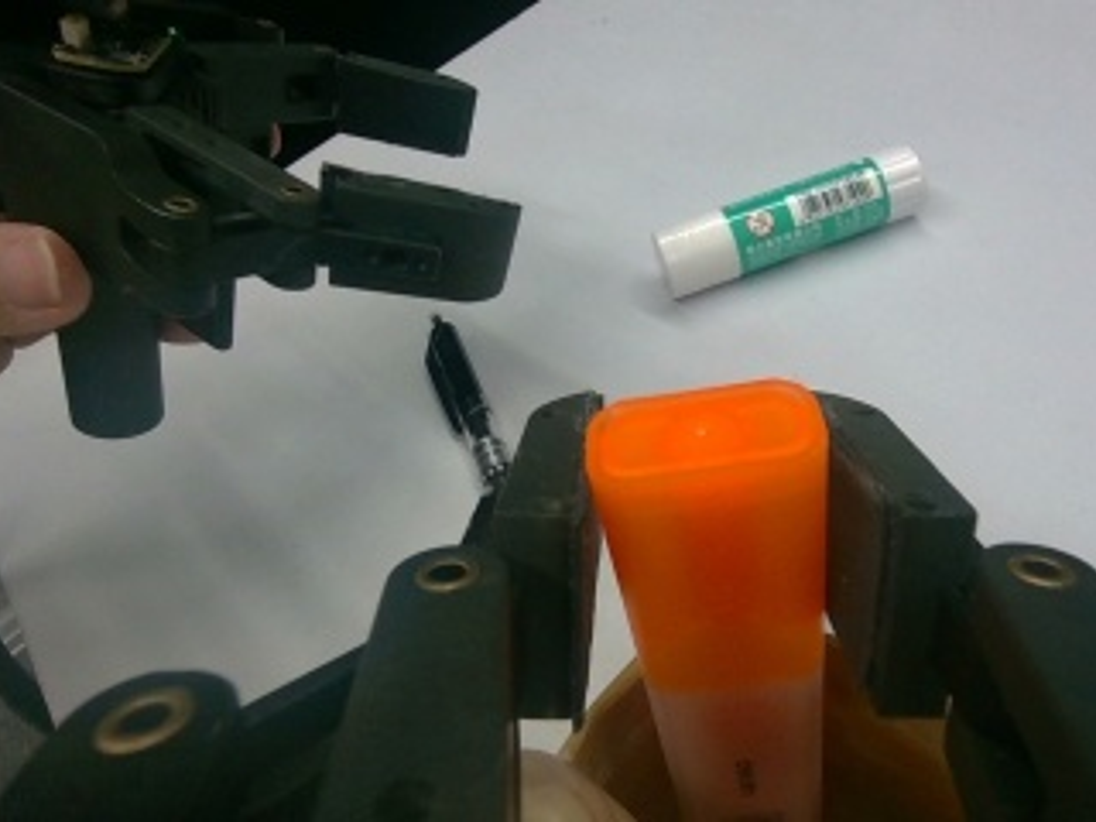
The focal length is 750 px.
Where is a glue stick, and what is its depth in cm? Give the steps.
Pixel: (847, 200)
Endpoints: (661, 266), (923, 175)
Size in the image = sqrt((923 - 661)**2 + (266 - 175)**2) = 277 px
Real size ~ 9.6 cm
Distance from the camera = focal length * real size / size in the image = 750 * 9.6 / 277 = 26.0 cm
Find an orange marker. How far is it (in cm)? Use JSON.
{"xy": [734, 505], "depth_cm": 6.9}
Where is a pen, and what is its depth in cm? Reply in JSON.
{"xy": [446, 364], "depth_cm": 27.3}
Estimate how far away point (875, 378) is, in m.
0.234
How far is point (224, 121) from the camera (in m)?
0.195
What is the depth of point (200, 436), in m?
0.292
